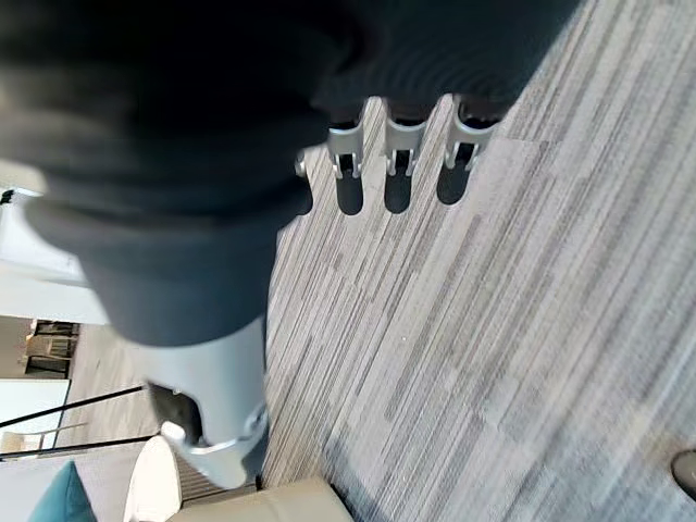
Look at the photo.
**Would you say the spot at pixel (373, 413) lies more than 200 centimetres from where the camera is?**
no

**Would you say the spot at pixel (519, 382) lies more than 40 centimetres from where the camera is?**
yes

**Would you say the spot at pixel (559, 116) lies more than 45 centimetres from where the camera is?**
yes

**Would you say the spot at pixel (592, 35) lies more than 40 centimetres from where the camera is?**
yes

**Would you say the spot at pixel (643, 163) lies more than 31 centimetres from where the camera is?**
yes

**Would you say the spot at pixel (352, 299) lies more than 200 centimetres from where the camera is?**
no

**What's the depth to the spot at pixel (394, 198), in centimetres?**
16.8

